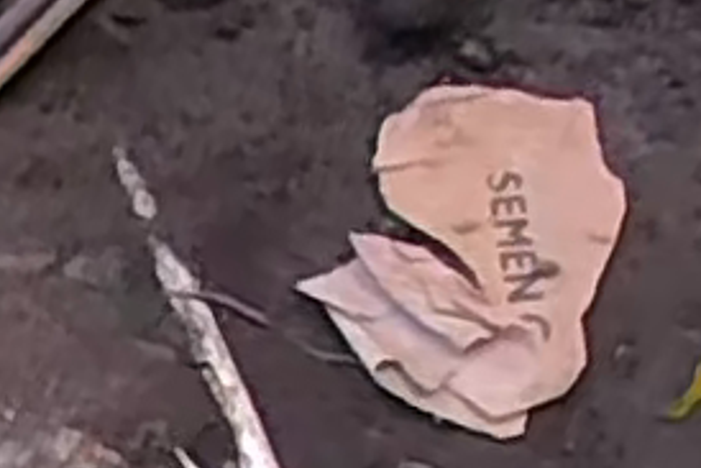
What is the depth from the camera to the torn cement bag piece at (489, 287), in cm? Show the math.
Opposite edges: (579, 99), (415, 409)
Physical span across the line of sight ≈ 19.4 cm
Span in pixels = sqrt((579 - 415)^2 + (409 - 99)^2) = 351 px
Focal length ≈ 1600 px
Depth = focal length * physical span / span in pixels = 1600 * 19.4 / 351 = 88.4 cm
